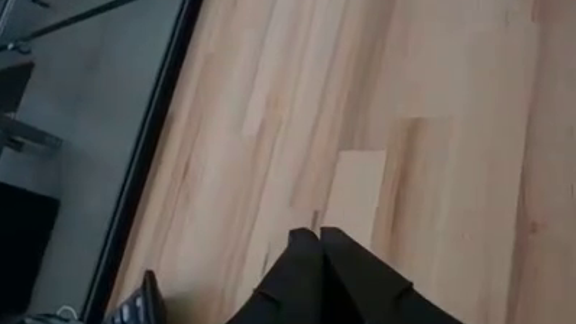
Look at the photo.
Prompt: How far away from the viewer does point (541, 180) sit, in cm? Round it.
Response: 28 cm

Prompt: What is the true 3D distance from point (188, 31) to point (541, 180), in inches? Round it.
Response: 17 in

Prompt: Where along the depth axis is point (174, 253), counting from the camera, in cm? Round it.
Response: 46 cm

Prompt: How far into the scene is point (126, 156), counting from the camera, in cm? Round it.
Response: 217 cm

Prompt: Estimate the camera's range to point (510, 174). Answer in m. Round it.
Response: 0.30 m

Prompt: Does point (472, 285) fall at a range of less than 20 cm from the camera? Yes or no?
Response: no

